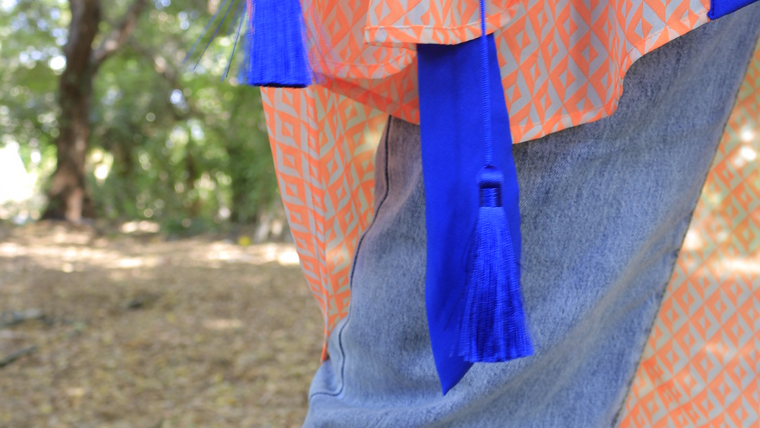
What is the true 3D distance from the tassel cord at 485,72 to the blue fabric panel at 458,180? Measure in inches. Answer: 3.1
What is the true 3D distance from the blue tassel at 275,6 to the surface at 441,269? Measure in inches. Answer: 8.5
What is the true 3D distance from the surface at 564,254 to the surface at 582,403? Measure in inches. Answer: 4.9
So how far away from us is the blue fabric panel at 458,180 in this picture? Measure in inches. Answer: 39.2
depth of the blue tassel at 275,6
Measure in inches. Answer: 37.6
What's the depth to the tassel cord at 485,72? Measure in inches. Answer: 38.5
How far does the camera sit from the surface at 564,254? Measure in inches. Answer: 42.8
